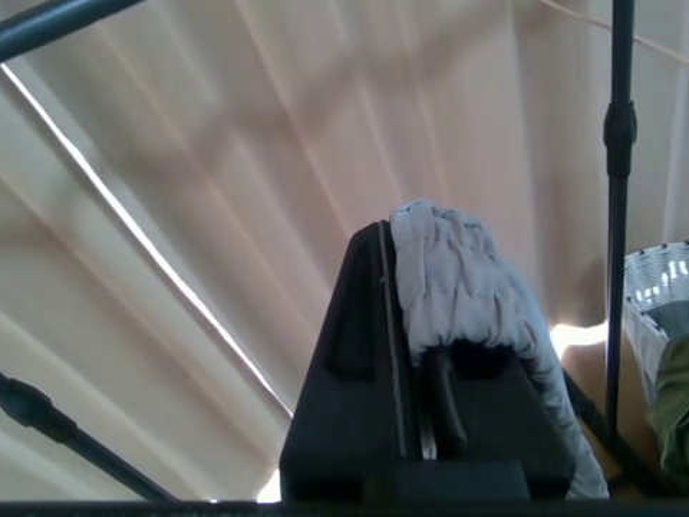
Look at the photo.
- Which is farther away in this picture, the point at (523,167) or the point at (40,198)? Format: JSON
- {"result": "point at (523,167)"}
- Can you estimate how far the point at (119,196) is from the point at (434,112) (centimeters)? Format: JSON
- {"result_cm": 47}
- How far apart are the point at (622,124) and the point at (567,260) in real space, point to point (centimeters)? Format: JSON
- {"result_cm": 53}
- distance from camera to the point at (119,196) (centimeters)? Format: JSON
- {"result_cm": 62}
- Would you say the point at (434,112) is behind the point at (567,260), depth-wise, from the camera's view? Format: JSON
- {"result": false}
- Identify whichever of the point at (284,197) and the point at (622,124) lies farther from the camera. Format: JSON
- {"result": "point at (284,197)"}
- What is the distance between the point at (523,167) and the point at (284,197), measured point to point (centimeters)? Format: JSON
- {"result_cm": 41}
